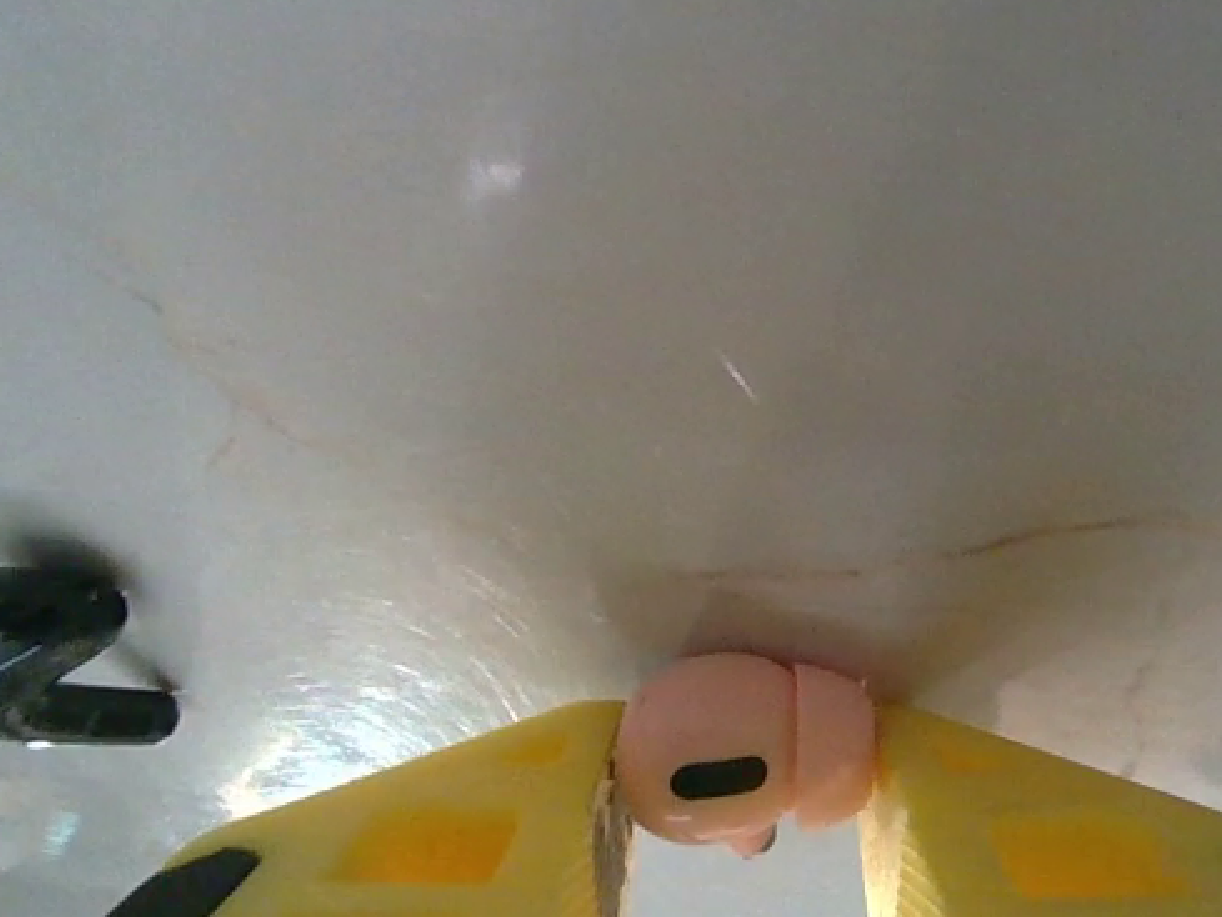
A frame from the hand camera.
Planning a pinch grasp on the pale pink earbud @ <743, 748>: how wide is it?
The width of the pale pink earbud @ <743, 748> is 2.1cm.
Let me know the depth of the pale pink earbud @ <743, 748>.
The depth of the pale pink earbud @ <743, 748> is 7.7cm.
